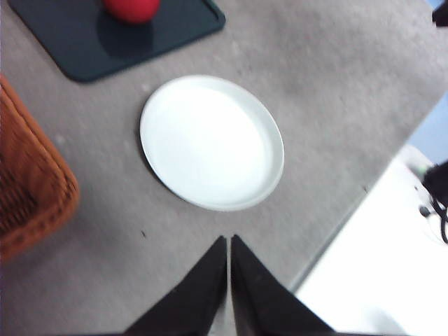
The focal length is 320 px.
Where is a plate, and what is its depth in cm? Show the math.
Position in the image: (212, 143)
Edge pixels: (158, 88), (266, 197)
Size in the image = √((266 - 158)² + (197 - 88)²) = 153 px
True size ≈ 19.4 cm
Distance = focal length × true size / size in the image = 320 × 19.4 / 153 = 40.6 cm
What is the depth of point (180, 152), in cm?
39.0
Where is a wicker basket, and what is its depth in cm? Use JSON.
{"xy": [39, 192], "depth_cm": 29.6}
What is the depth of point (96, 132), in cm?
36.8
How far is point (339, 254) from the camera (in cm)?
41.0
